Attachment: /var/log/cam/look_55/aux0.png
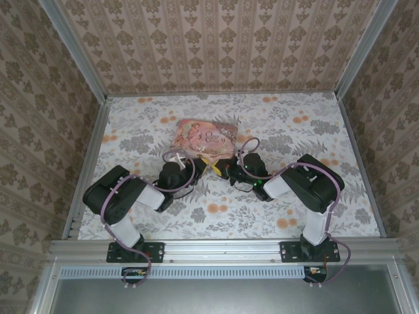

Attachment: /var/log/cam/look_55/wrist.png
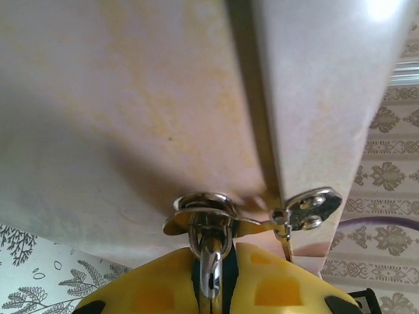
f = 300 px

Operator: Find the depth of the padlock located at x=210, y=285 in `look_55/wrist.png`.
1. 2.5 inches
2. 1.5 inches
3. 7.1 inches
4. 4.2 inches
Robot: 1.
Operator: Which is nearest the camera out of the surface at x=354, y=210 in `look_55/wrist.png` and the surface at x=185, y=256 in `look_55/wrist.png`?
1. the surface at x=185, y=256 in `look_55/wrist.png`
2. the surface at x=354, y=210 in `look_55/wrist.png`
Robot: 1.
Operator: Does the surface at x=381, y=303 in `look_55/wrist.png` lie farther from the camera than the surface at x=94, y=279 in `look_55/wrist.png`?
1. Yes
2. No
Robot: 1.
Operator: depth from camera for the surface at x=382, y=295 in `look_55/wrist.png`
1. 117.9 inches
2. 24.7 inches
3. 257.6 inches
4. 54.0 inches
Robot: 2.
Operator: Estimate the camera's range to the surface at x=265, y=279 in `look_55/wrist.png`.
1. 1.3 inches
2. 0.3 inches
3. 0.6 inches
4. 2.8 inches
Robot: 4.
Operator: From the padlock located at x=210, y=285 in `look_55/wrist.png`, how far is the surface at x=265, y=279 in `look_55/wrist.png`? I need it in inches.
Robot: 0.6 inches.
